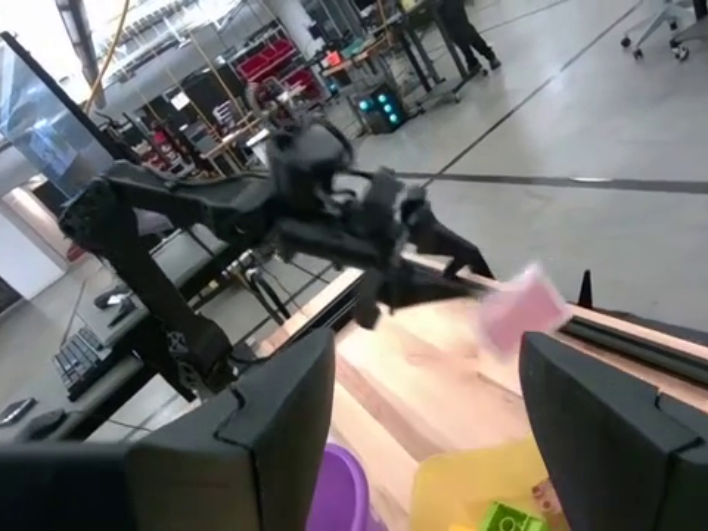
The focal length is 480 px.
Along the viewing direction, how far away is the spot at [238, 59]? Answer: It's 5.138 m away.
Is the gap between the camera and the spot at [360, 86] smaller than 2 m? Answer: No.
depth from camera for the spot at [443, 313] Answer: The camera is 0.732 m from the spot at [443, 313].
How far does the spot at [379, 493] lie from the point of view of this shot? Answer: Roughly 0.533 m from the viewpoint.
